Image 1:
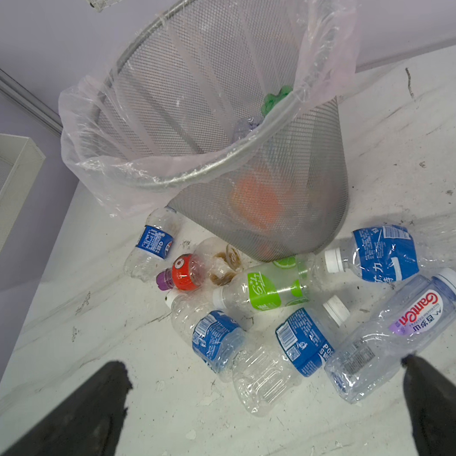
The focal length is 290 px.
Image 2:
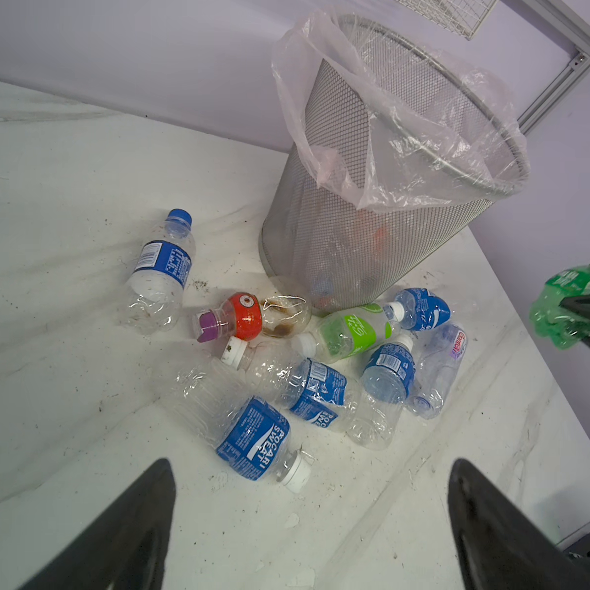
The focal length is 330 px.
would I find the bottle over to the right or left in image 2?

left

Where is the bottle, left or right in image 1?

right

